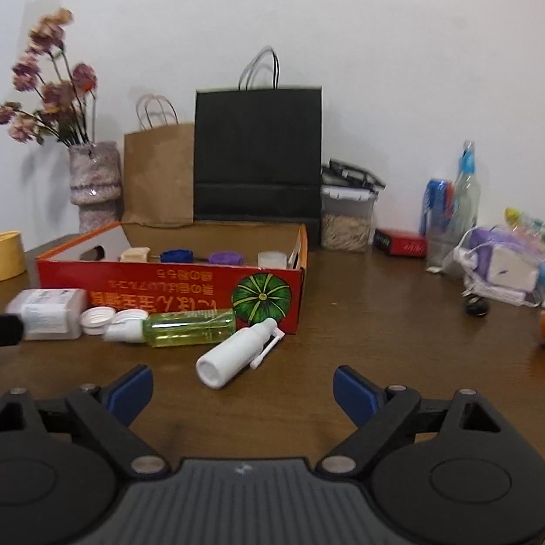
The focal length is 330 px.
Prompt: Of the two sideways gaps around the white pill bottle at (48,312), is the gap to the left border the smaller one?
Response: yes

Prompt: Which side of the frame should the arm head for if it wants to touch the white pill bottle at (48,312): left or right?
Response: left

